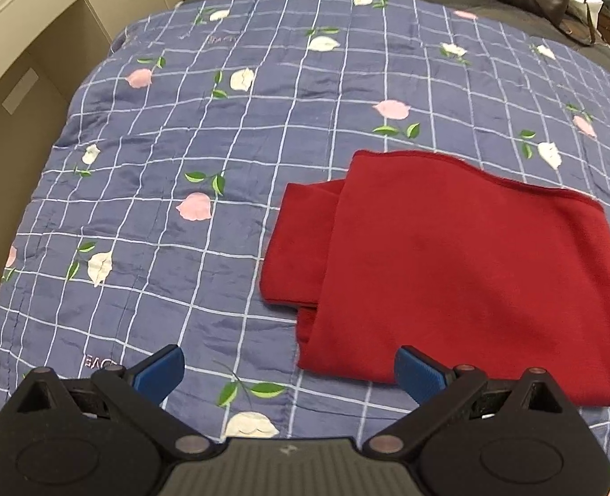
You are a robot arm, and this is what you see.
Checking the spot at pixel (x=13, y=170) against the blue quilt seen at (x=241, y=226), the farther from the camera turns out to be the spot at pixel (x=13, y=170).
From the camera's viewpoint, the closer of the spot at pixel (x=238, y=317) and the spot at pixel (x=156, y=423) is the spot at pixel (x=156, y=423).
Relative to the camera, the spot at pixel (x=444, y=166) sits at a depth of 13.8 in.
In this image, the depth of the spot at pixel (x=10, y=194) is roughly 41.7 in.
